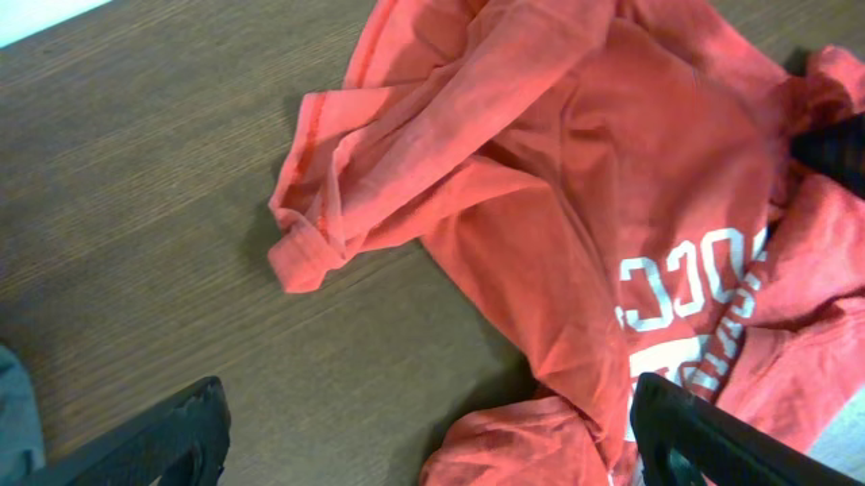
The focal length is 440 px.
* **offset from gripper axis to the fabric at pixel (548, 134) (meters):** 0.074 right / 0.011 up
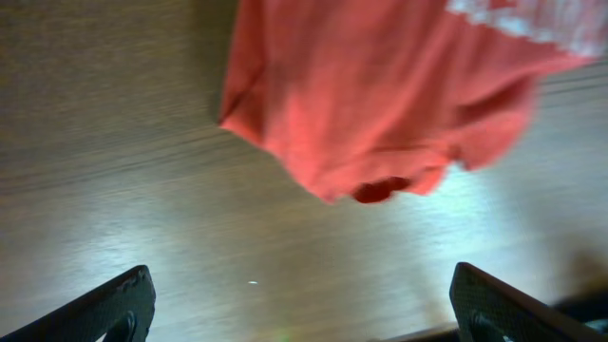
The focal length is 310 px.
* **offset from gripper axis to the fabric at pixel (381, 88) (meters):** 0.044 right / 0.038 up
